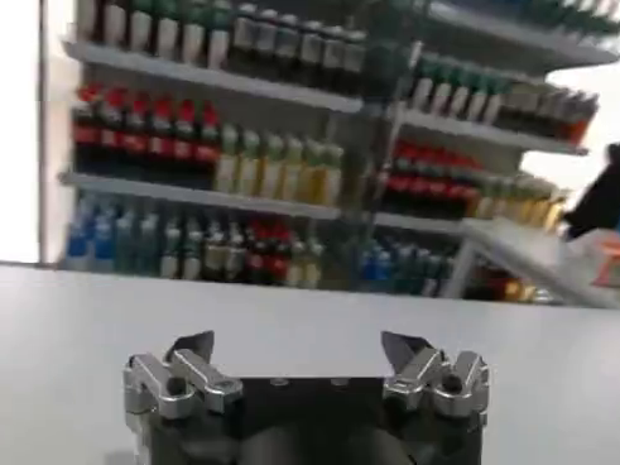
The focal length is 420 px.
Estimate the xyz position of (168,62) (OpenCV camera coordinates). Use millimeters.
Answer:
(-407, -487, 1168)

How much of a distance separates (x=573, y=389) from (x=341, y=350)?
303 mm

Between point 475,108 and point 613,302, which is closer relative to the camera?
point 613,302

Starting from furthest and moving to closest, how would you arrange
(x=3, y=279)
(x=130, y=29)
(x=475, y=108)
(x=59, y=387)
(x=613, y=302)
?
1. (x=475, y=108)
2. (x=130, y=29)
3. (x=613, y=302)
4. (x=3, y=279)
5. (x=59, y=387)

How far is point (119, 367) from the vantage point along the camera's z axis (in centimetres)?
39.2

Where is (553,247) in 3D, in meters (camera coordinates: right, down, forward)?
(0.729, 0.044, 1.308)

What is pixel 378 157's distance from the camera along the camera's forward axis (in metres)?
1.300

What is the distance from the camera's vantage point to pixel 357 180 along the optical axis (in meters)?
1.376

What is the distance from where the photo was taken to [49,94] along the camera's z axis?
3.586 feet

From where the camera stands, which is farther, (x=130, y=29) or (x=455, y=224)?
(x=455, y=224)

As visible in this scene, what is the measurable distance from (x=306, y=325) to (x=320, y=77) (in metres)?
1.034

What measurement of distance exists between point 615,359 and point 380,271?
0.922 metres

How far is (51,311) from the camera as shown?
44.8 cm

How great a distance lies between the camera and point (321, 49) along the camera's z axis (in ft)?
4.308

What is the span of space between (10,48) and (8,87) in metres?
0.147

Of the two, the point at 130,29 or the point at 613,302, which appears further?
the point at 130,29

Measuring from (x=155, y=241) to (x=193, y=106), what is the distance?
464 mm

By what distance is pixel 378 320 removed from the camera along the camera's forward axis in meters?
0.607

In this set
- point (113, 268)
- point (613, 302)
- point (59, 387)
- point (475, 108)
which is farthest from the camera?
point (475, 108)

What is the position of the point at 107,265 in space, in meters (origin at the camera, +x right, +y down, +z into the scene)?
(-0.643, 0.106, 1.274)

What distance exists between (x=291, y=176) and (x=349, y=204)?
0.218m

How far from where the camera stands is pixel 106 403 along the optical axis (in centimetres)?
34.7

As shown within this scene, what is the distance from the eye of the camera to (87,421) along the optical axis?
0.325m
